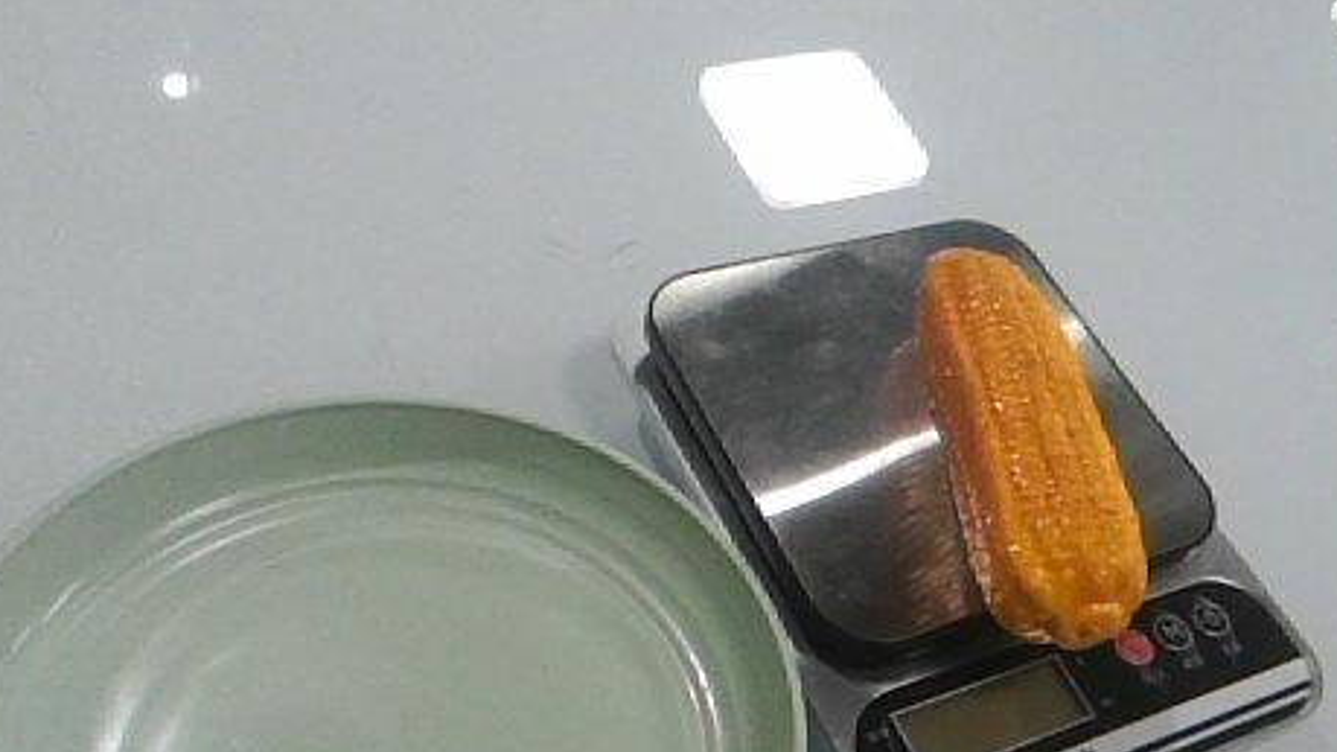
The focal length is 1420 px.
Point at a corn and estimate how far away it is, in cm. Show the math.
Pixel: (1044, 496)
Edge pixels: (951, 463), (1104, 425)
Apparent size = sqrt((1104 - 951)^2 + (463 - 425)^2) = 158 px
Actual size: about 4.2 cm
Distance from the camera = focal length * actual size / apparent size = 1420 * 4.2 / 158 = 37.7 cm
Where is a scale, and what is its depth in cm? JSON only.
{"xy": [779, 365], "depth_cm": 41.9}
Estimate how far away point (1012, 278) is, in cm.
41.7
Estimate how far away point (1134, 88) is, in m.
0.618
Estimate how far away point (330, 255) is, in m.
0.460
